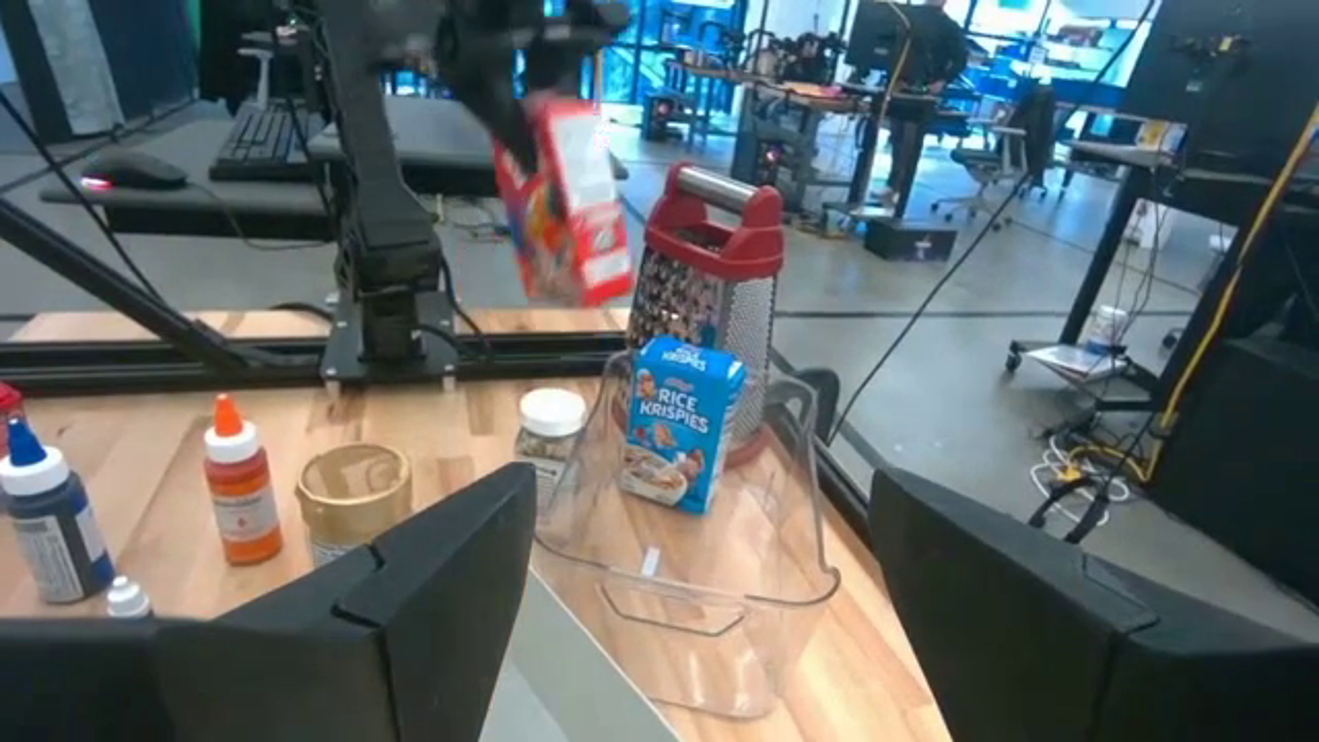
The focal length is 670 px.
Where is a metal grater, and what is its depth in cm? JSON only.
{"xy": [707, 279], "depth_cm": 54.1}
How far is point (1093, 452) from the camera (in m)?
2.261
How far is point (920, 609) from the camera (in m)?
0.090
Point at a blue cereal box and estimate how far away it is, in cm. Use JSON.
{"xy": [689, 380], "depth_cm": 49.4}
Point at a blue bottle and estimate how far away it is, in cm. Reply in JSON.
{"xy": [62, 543], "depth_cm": 37.9}
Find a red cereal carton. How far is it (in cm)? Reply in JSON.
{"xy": [565, 213], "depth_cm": 40.8}
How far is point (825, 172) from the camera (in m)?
4.702
